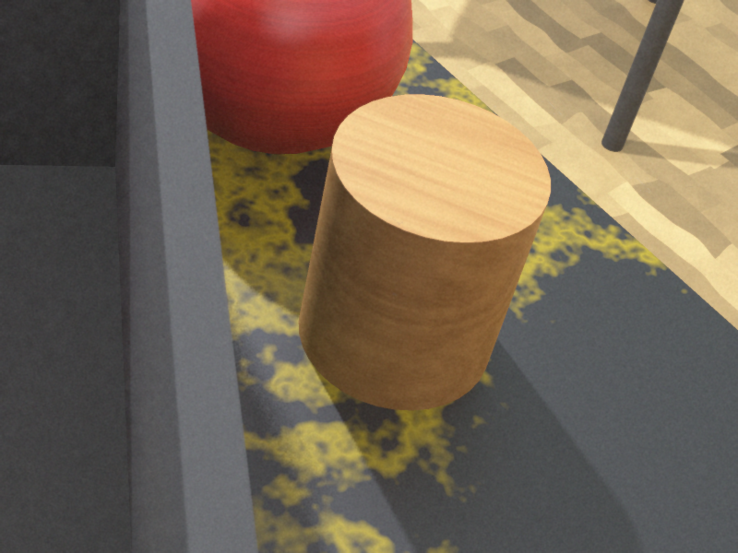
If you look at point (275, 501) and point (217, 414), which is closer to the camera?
point (217, 414)

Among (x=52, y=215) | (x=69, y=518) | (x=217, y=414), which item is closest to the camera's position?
(x=217, y=414)

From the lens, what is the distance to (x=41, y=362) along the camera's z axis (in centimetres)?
29.2

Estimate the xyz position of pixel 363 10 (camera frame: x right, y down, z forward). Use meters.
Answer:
(-0.001, -0.071, 0.323)

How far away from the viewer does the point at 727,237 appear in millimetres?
1428

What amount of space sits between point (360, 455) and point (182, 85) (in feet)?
0.430

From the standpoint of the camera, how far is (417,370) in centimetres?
29.4

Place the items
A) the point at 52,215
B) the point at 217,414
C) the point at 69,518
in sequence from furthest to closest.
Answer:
the point at 52,215 → the point at 69,518 → the point at 217,414

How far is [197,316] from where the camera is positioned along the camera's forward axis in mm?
155

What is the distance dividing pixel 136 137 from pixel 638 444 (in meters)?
0.155

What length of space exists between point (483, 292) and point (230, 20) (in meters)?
0.102

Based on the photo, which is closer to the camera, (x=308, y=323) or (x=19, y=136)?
(x=308, y=323)

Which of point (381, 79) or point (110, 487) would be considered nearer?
point (110, 487)

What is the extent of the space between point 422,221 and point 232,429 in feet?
0.422

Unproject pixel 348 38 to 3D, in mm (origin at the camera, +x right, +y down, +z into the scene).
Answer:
(-5, -63, 321)

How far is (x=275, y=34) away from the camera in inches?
12.43

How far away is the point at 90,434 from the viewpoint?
0.920 ft

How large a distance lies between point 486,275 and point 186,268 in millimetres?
124

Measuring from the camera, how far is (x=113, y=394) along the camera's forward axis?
11.40 inches

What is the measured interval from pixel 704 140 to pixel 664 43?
0.206 metres

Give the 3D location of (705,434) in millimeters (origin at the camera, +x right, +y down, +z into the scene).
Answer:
(88, 41, 317)

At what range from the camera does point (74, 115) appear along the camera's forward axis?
33.0 centimetres

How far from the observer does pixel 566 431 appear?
1.015 feet
